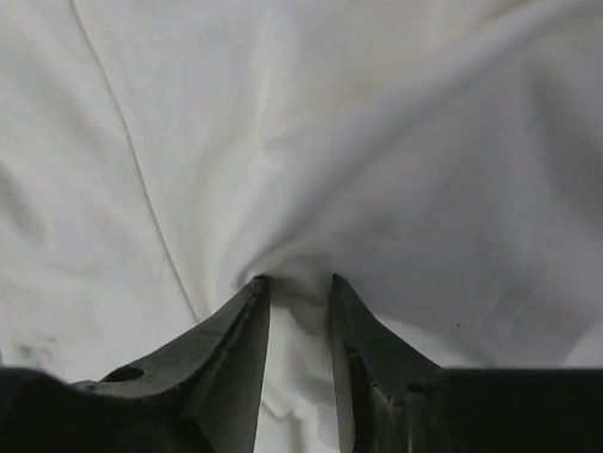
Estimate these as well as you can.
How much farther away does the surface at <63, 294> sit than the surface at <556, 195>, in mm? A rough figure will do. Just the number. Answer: 66
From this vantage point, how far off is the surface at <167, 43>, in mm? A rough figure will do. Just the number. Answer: 136
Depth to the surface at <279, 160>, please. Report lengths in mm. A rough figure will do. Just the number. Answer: 136
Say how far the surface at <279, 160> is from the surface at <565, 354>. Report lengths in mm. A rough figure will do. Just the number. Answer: 108
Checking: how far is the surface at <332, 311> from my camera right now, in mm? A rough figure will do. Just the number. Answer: 137
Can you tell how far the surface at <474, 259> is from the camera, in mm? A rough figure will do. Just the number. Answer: 137
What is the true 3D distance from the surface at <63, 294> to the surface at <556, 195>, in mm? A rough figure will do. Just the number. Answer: 180
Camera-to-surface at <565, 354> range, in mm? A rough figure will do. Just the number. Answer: 146
